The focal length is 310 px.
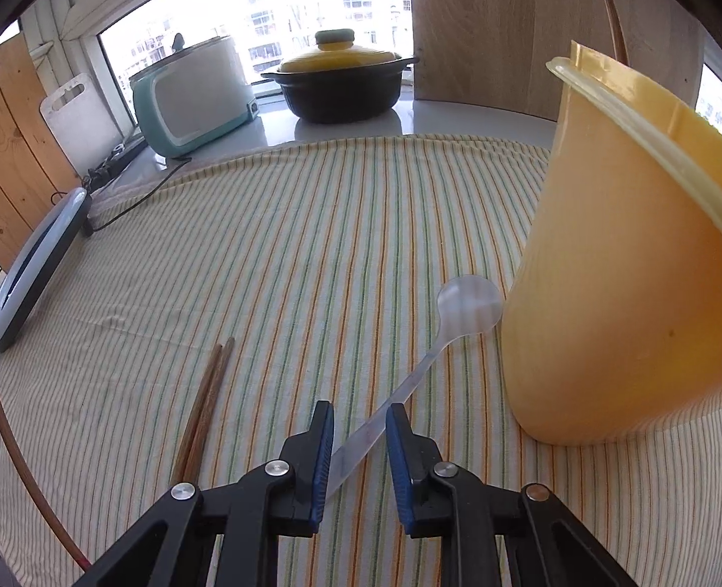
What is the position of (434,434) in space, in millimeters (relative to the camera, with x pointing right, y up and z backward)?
(34, -63, -127)

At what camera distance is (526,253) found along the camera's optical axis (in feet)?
0.396

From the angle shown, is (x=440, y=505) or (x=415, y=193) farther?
(x=415, y=193)

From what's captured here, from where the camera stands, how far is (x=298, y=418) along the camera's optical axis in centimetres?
13.6

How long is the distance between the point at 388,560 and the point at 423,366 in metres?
0.095

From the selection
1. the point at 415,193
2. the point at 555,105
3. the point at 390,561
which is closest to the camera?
the point at 390,561

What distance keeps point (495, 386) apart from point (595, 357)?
3.10 inches

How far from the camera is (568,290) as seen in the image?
0.076 m

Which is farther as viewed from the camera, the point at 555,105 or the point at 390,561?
the point at 555,105

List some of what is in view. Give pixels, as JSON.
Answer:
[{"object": "yellow bucket", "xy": [627, 306]}, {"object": "clear plastic spoon", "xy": [468, 301]}]

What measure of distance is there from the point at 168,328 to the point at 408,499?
0.587 ft

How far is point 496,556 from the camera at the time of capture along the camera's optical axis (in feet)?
0.133

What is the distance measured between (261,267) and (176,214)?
137 millimetres

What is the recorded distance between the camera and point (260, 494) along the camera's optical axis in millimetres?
61

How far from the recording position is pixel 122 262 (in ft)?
0.727

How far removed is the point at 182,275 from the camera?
0.658 ft

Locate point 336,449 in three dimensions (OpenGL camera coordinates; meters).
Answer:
(-0.011, -0.071, -0.127)

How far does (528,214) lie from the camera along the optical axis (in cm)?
21.1
